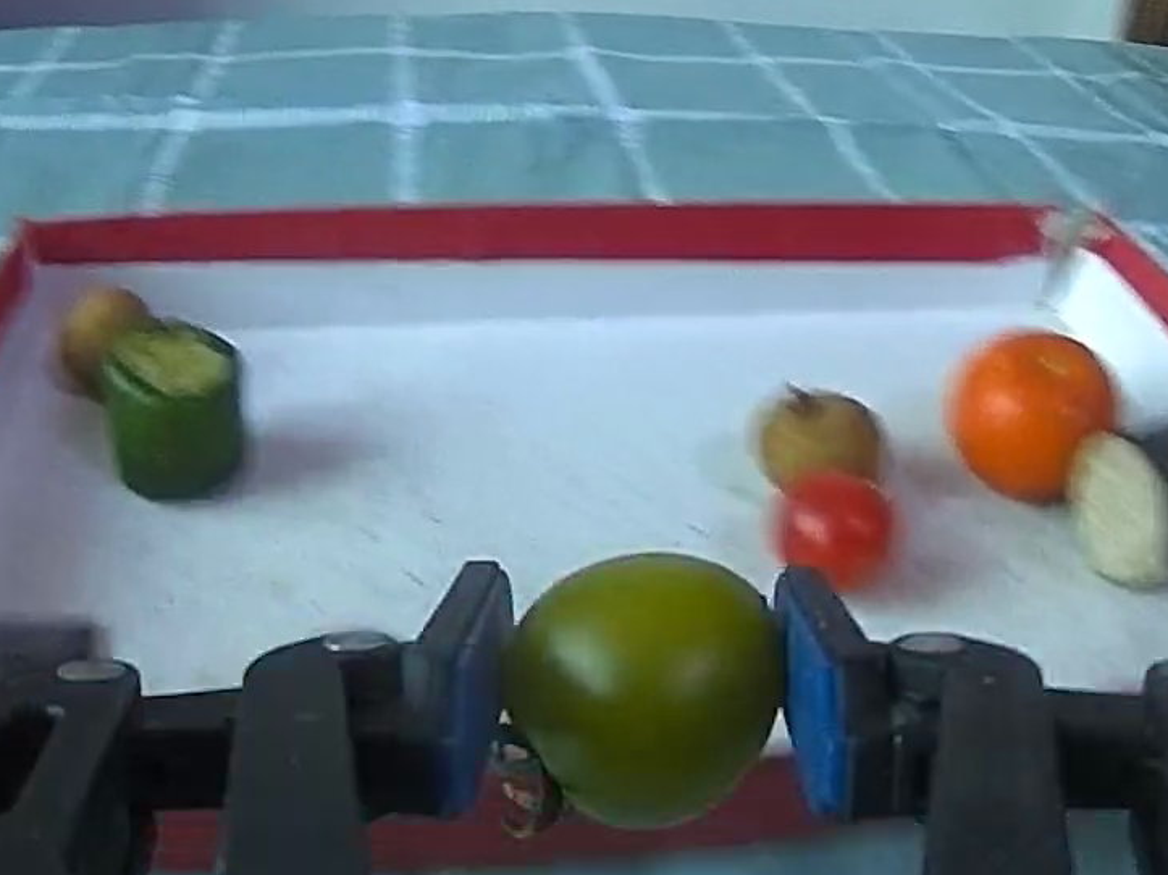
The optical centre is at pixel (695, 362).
Give the position of the dark cylindrical chunk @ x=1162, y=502 in the camera frame (x right, y down, z forward), in mm.
Answer: (109, 43, 239)
